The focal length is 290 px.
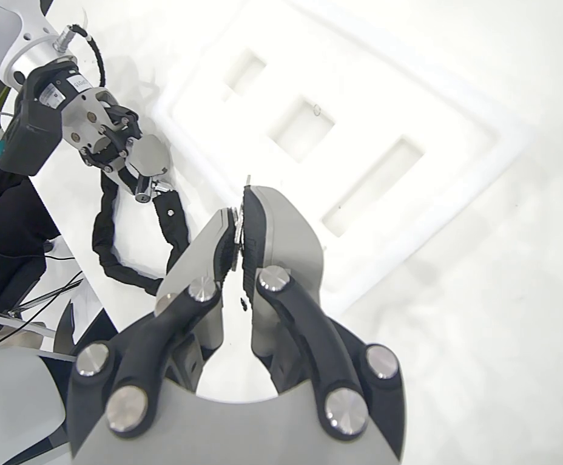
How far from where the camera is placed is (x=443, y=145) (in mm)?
223

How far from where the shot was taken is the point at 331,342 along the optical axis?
75mm

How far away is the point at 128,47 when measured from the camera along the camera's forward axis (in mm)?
387

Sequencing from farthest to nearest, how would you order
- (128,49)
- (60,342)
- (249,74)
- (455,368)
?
(60,342)
(128,49)
(249,74)
(455,368)

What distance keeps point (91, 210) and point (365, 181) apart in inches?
15.93

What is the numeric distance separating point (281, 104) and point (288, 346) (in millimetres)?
245

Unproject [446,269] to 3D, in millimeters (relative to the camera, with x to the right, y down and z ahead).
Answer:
(138, 31, 258)

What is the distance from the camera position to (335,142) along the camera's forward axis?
0.836 ft

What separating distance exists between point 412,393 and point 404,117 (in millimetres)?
236

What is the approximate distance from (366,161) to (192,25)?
30.4 cm

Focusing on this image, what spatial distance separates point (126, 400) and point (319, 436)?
0.130 ft

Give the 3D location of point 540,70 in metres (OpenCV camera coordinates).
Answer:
(0.209, -0.128, 0.226)

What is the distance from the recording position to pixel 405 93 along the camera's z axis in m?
0.230

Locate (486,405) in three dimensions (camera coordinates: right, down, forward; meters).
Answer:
(0.166, 0.140, 0.248)

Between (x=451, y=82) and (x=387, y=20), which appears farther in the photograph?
(x=387, y=20)

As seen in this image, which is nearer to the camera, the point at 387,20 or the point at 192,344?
the point at 192,344

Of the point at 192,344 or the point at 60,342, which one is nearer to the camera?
the point at 192,344

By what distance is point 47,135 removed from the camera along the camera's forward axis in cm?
21.0

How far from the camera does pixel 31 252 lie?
0.663 meters

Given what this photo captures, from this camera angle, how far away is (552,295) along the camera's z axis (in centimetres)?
23.0

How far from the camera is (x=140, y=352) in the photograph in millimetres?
67

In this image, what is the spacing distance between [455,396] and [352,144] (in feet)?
0.750

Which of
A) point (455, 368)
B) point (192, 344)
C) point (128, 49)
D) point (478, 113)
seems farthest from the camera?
point (128, 49)
